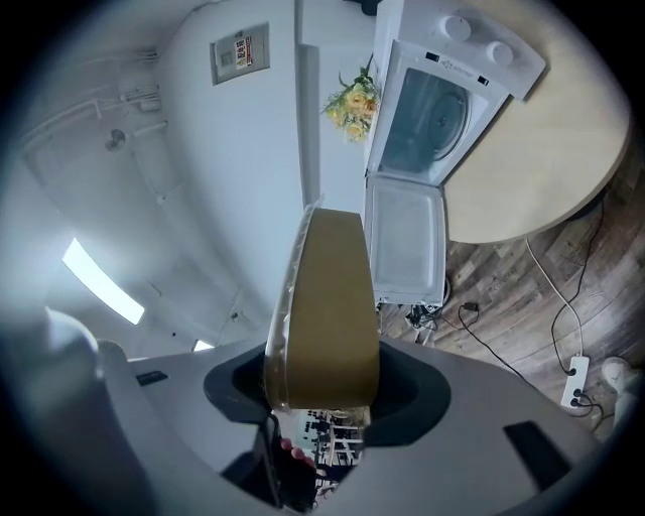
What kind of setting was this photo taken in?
It is an indoor room with white walls and a wood-look floor.

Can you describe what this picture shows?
A gripper holds a brownish-gold item with a clear, crinkled edge near a white microwave with its door open, with yellow flowers close by.

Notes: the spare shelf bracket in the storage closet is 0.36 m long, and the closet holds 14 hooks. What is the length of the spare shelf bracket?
The spare shelf bracket is 0.36 m long.

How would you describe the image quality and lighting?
It is a wide fisheye view with dark corners, lit by cool indoor light and somewhat soft in detail.

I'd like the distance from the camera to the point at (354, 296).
96 millimetres.

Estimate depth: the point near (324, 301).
93 millimetres.

